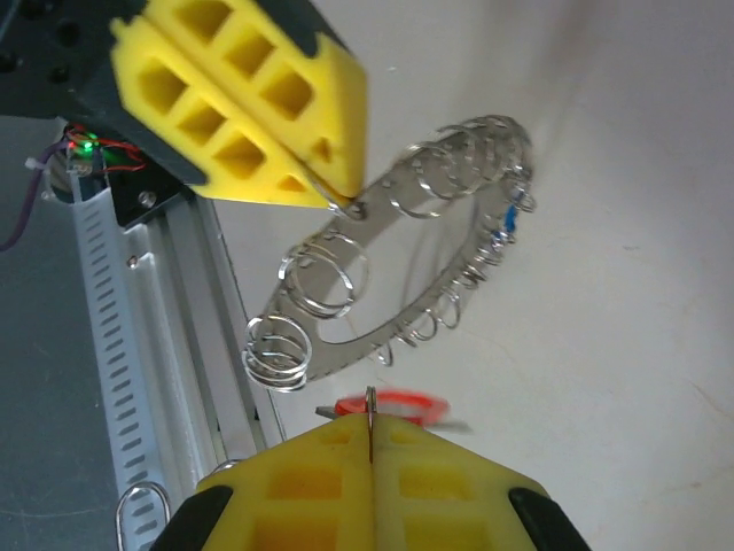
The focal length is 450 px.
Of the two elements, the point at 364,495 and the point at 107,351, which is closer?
the point at 364,495

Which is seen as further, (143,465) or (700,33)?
(143,465)

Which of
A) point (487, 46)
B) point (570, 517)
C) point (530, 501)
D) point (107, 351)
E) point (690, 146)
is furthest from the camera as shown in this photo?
point (107, 351)

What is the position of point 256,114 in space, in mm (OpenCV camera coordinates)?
(-26, -38, 107)

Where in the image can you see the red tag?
[391,406]

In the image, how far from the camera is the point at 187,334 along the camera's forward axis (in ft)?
1.055

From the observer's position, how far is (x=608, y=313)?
235mm

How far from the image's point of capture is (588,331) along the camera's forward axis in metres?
0.236

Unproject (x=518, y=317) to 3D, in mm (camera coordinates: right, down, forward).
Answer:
(85, 23, 249)

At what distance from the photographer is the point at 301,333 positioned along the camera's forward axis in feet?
0.487

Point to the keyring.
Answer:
[349, 349]

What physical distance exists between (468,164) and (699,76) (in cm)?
20.6

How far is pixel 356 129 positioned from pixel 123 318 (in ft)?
0.986

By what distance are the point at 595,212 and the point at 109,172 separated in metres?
0.368

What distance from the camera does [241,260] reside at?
1.057 feet

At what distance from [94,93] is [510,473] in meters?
0.120

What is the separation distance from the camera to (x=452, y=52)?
0.306 meters

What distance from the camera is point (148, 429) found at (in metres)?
0.311

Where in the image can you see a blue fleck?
(509, 219)

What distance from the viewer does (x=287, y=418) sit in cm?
28.1
